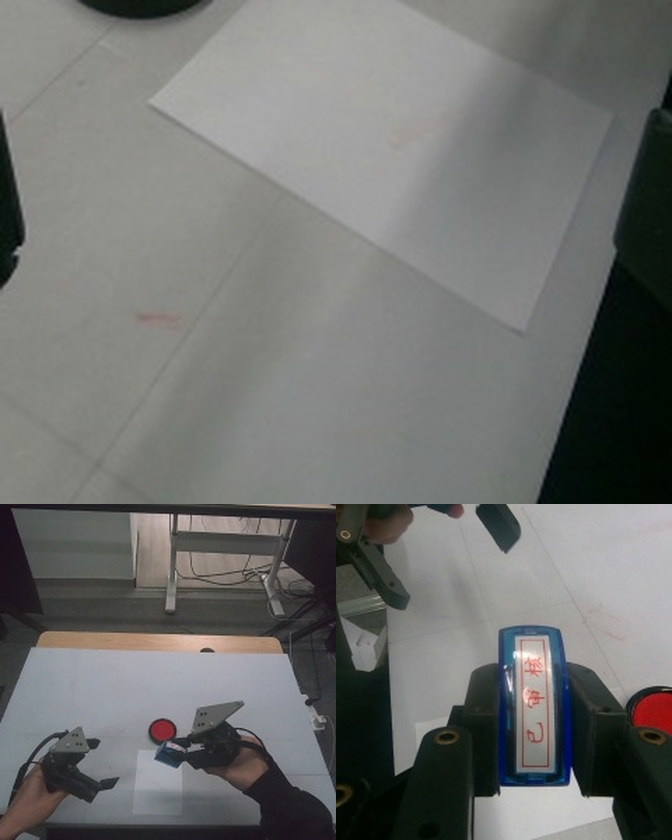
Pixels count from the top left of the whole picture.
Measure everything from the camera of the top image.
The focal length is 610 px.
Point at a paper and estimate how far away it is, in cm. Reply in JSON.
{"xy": [384, 127], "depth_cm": 22.5}
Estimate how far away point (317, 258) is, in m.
0.197
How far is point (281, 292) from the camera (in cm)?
18.9
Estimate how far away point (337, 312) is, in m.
0.189
